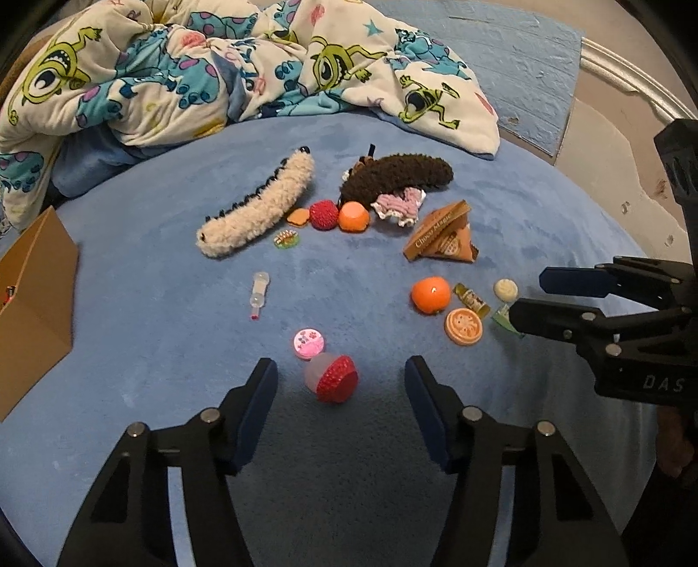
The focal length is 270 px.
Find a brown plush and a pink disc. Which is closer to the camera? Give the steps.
Brown plush: at (393, 175), depth ~ 21.8 cm
Pink disc: at (309, 343), depth ~ 14.7 cm
Comparison: 14.7 < 21.8
Closer to the camera: pink disc
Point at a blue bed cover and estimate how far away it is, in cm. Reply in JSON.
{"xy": [175, 262], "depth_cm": 19.7}
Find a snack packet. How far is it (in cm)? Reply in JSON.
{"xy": [445, 236], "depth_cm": 18.2}
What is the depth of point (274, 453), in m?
0.113
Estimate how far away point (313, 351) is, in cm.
14.4
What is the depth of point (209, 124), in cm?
41.7
